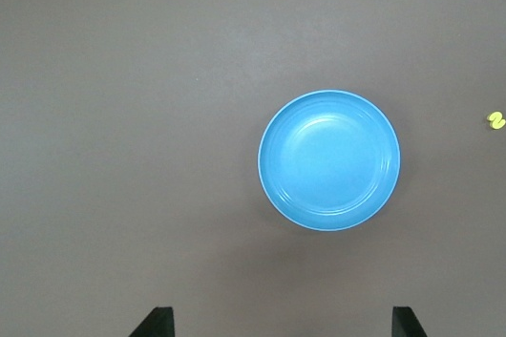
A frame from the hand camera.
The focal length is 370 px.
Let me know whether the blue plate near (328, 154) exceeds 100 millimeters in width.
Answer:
Yes.
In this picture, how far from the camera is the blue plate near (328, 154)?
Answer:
Looks like 530 millimeters.
